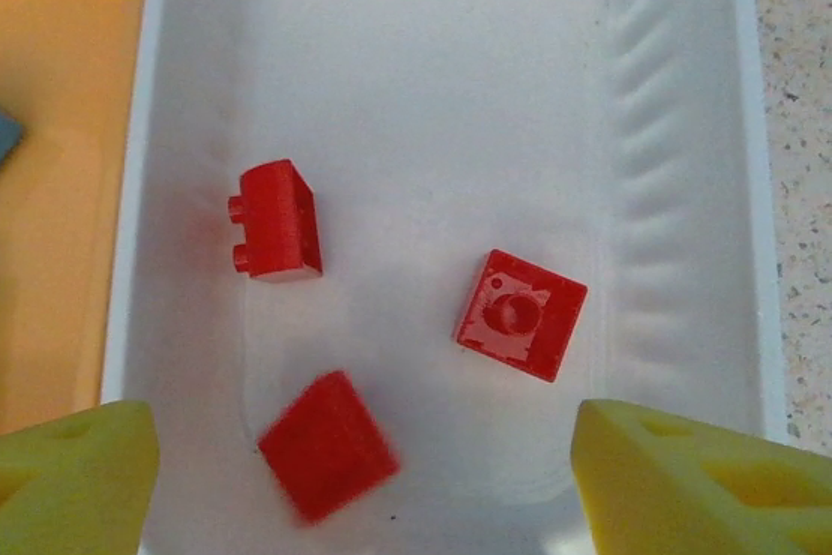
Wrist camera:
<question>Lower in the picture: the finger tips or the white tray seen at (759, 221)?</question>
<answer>the finger tips</answer>
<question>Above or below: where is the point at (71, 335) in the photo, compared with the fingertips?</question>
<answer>above</answer>
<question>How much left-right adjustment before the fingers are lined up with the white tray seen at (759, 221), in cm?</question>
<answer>right 9.8 centimeters</answer>
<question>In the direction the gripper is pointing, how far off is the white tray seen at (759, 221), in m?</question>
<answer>approximately 0.059 meters</answer>
